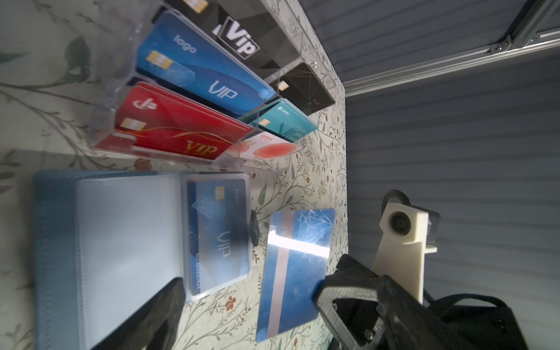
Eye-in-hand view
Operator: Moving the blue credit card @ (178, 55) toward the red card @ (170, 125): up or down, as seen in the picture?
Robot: Down
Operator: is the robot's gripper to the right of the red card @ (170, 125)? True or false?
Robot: True
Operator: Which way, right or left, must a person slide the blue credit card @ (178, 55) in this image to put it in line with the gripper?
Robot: Right
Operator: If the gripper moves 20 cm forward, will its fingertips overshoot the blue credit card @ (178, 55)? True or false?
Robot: True
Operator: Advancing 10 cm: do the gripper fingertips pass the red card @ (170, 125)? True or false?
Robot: True
